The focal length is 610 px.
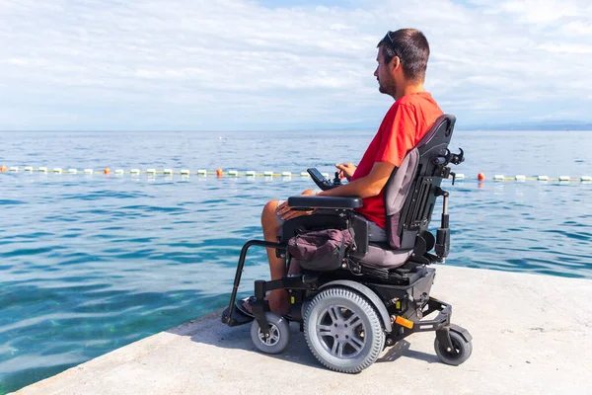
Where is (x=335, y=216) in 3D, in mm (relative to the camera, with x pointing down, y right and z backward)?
(113, 234, -3559)

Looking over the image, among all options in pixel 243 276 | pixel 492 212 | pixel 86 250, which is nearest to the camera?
pixel 243 276

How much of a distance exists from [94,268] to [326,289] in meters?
5.84

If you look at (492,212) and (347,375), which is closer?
(347,375)

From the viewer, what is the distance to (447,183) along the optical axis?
2303cm

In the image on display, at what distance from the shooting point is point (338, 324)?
360 cm

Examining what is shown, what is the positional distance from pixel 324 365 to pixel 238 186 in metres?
18.1

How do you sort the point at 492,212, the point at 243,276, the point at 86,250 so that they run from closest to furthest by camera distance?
the point at 243,276, the point at 86,250, the point at 492,212

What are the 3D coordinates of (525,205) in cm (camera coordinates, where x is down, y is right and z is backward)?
(23, 630, -1670)

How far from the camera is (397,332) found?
3.67 m

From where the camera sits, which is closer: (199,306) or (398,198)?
(398,198)

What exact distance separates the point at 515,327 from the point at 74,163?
108 feet

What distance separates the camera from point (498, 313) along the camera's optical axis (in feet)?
15.2

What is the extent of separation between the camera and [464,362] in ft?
12.2

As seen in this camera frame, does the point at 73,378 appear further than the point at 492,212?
No

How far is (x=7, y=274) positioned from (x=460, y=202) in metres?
12.4

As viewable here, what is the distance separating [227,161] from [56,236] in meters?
25.9

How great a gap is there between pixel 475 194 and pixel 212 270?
12693 mm

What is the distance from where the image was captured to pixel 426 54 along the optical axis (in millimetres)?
3619

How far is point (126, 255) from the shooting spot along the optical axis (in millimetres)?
9523

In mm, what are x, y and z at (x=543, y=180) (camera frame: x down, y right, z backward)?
(-677, 9689, -23828)

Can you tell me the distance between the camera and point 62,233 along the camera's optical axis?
38.1 ft

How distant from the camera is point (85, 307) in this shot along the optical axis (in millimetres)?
6668
